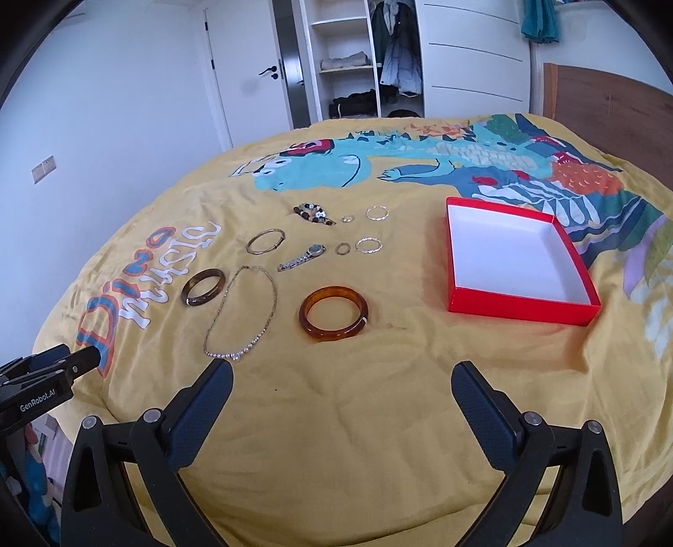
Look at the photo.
Question: how far away is point (x=213, y=189) from the camera in this shot
Report lengths in centimeters.
Answer: around 65cm

Question: More than 4cm between the camera and point (x=465, y=373)? Return a boolean.
Answer: true

Question: Find the box. Give the pixel, then the depth in centimeters.
Answer: (x=517, y=304), 23cm

